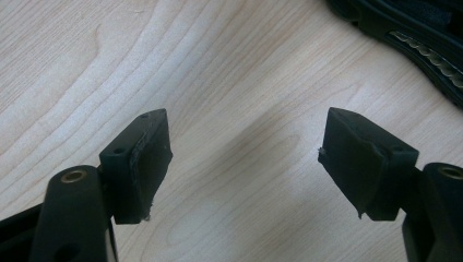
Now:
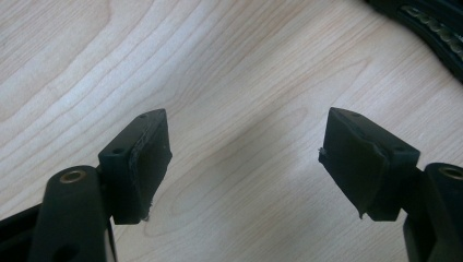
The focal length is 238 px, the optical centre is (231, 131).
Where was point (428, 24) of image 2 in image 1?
[417, 48]
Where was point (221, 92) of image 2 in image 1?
[212, 121]
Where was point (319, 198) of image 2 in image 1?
[314, 224]
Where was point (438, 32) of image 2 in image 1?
[428, 56]
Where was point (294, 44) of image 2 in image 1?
[284, 70]
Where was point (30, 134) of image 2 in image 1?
[22, 170]
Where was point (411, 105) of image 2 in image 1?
[404, 128]
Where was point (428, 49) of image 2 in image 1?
[419, 71]
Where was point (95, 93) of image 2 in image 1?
[86, 127]
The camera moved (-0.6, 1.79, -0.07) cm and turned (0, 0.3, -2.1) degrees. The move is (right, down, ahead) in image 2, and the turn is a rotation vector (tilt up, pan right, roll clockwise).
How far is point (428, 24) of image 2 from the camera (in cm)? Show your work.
In image 1: (417, 48)
Lens distortion: small
With the camera's turn undone = (417, 48) rotated by (0, -0.3, 2.1) degrees = (418, 55)
Shift in y = 55 - 24 = 31 px
Pixels from centre = 55 - 131 = -76 px
Depth = (focal length * move down - pixels from centre * move ahead) / shift = (238 * 1.79 - (-76) * (-0.07)) / 31 = (426.02 - 5.32) / 31 = 420.7 / 31 = 13.6 cm
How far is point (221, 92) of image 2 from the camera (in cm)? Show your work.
In image 1: (212, 121)
Lens distortion: small
With the camera's turn undone = (212, 121) rotated by (0, -0.3, 2.1) degrees = (211, 120)
Shift in y = 120 - 92 = 28 px
Pixels from centre = 120 - 131 = -11 px
Depth = (focal length * move down - pixels from centre * move ahead) / shift = (238 * 1.79 - (-11) * (-0.07)) / 28 = (426.02 - 0.77) / 28 = 425.25 / 28 = 15.2 cm
